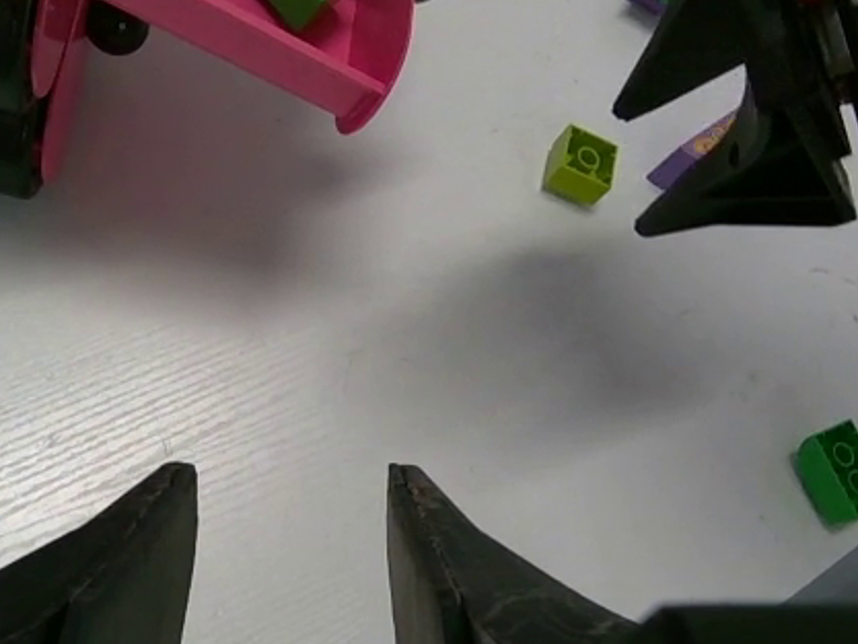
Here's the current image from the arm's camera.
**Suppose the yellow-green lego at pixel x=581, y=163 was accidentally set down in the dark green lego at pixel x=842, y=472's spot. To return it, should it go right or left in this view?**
left

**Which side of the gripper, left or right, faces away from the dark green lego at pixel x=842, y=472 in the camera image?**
left

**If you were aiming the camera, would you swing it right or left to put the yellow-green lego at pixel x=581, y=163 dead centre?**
right

